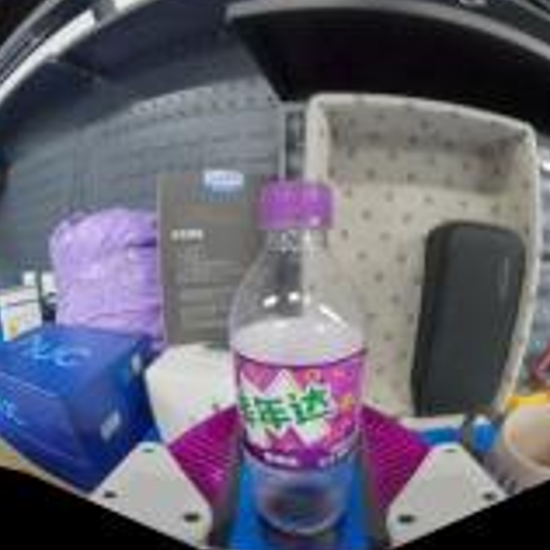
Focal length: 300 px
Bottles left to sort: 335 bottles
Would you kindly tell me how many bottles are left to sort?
There are 335 bottles left to sort.

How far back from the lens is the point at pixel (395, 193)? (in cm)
32.2 cm

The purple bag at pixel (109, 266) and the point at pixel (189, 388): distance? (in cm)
19.7 cm

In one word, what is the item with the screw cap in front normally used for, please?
Drinking

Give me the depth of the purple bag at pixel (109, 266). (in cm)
35.1 cm

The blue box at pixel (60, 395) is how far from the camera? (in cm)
17.8 cm

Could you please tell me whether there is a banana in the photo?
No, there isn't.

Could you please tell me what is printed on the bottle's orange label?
The label is purple, with green characters.

